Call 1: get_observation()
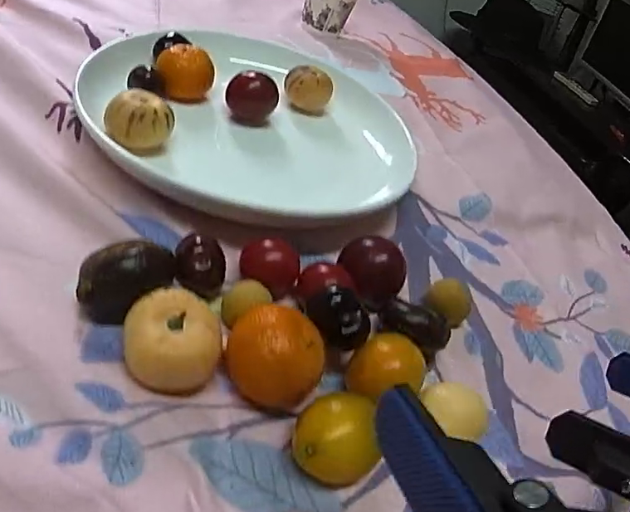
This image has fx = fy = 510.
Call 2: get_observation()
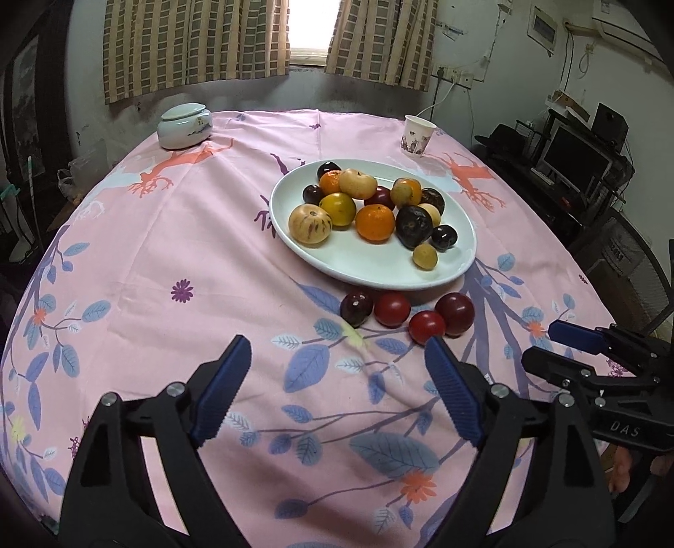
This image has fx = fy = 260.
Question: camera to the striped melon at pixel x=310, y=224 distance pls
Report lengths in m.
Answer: 0.25 m

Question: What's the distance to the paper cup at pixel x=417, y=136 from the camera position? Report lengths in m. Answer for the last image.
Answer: 0.48 m

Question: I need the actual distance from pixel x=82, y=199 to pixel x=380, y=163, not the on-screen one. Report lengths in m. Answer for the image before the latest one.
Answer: 0.22 m

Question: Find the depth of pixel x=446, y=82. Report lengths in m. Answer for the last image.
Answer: 0.97 m

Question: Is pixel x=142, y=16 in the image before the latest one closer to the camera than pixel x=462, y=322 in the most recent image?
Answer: No

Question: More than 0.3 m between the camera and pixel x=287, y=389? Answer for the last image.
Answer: No

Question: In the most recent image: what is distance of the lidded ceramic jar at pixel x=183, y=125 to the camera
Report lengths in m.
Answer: 0.42 m

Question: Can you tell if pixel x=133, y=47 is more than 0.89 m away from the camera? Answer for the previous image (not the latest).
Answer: No

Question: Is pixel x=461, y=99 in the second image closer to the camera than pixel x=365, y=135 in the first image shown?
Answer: No

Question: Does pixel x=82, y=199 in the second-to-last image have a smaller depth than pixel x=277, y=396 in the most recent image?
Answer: No

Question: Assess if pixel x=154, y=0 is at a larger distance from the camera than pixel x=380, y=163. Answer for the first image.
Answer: Yes

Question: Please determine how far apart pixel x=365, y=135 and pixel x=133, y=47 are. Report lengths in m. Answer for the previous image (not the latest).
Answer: 0.21 m

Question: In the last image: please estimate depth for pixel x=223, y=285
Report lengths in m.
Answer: 0.23 m

